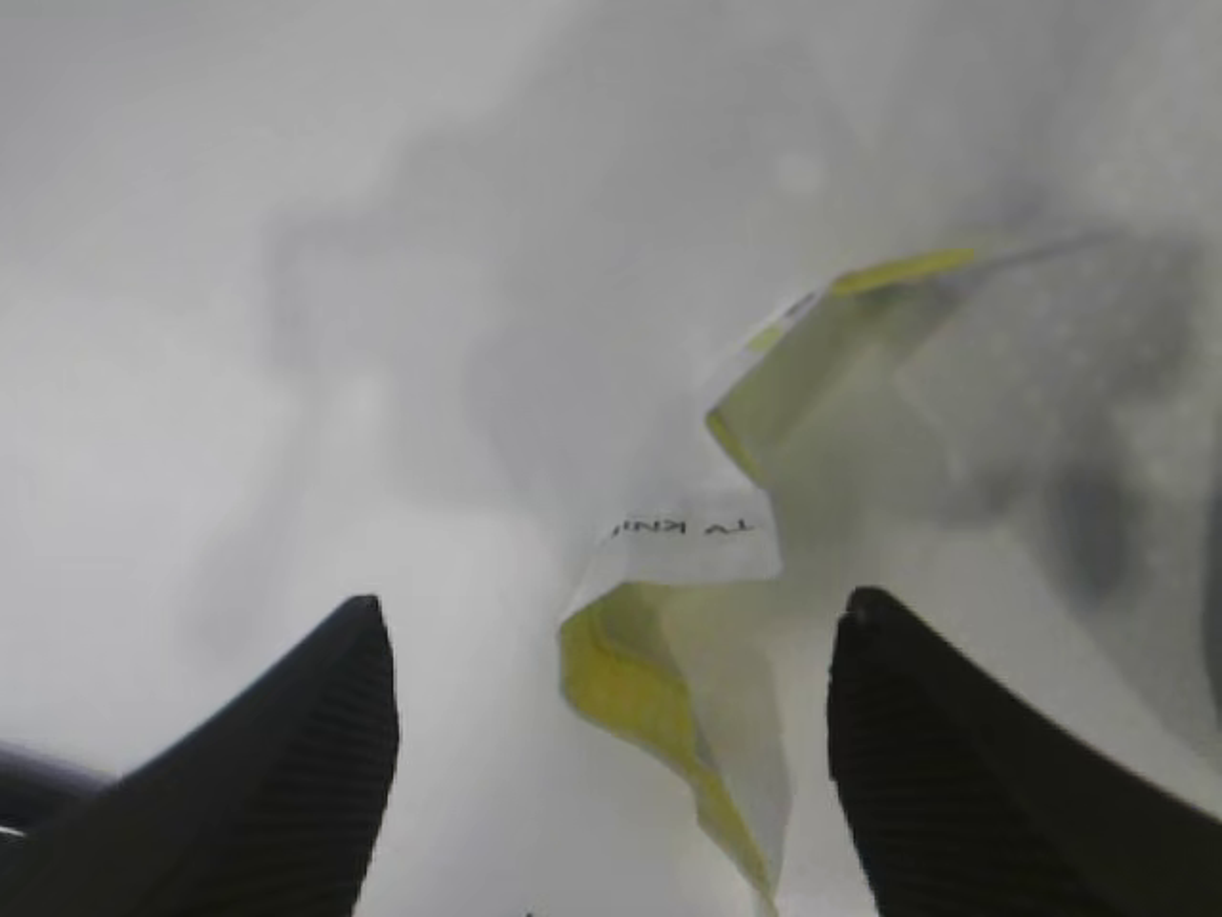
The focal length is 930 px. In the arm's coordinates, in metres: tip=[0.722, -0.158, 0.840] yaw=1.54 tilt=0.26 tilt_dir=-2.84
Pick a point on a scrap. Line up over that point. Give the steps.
Scrap: at (699, 541)
Spot straight below the gripper: (621, 528)
Offset right in the picture ≈ 0.013 m
Offset up in the picture ≈ -0.003 m
Picture right, in the arm's axes = (cos(yaw), sin(yaw)) = (cos(1.54), sin(1.54)) = (0.031, 1.000)
Picture up, in the arm's axes = (-sin(yaw), cos(yaw)) = (-1.000, 0.031)
Move = offset right × picture right + offset up × picture up = 0.013 × (0.031, 1.000) + (-0.003) × (-1.000, 0.031) = (0.003, 0.013) m
Goal = tip + move = (0.722, -0.158) + (0.003, 0.013) = (0.725, -0.145) m
Length of the move = √(0.003² + 0.013²) = 0.013 m
Lined up already (within 0.02 m)? 0.013 < 0.02, so yes
